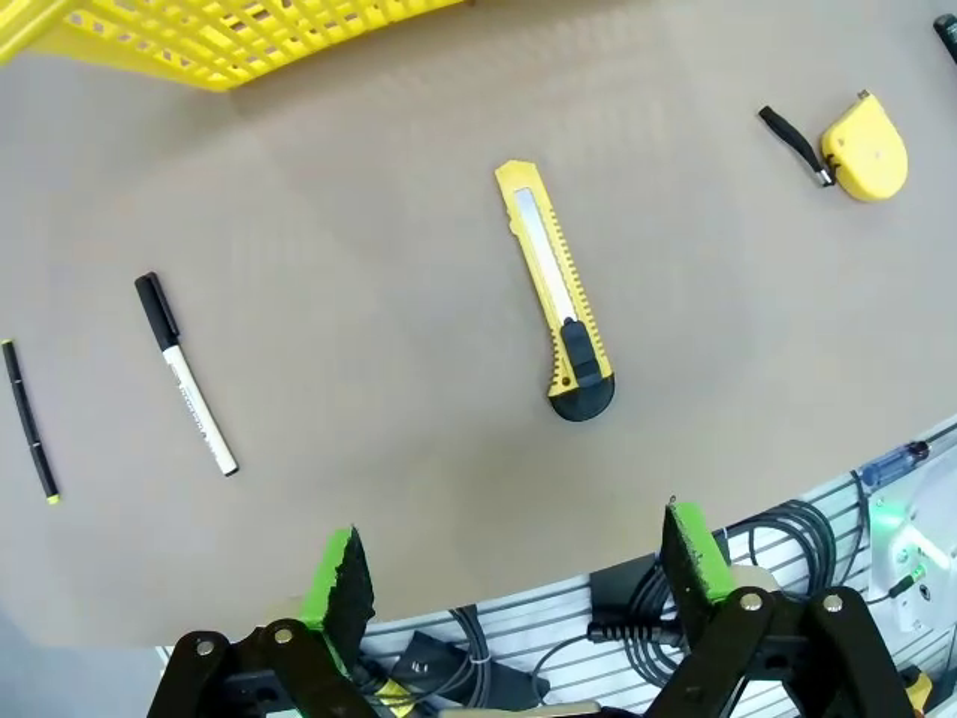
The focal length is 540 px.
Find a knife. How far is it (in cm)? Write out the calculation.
Pixel: (557, 299)
Edges: (528, 162), (588, 418)
Apparent size = √((588 - 528)² + (418 - 162)²) = 263 px
Actual size ≈ 14.3 cm
Depth = focal length · actual size / apparent size = 540 · 14.3 / 263 = 29.4 cm
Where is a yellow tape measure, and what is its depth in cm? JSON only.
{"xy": [865, 144], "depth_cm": 24.9}
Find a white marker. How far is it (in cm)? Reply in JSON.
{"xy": [186, 394], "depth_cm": 30.8}
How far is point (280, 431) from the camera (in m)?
0.311
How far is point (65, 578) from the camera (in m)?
0.341
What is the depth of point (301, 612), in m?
0.104
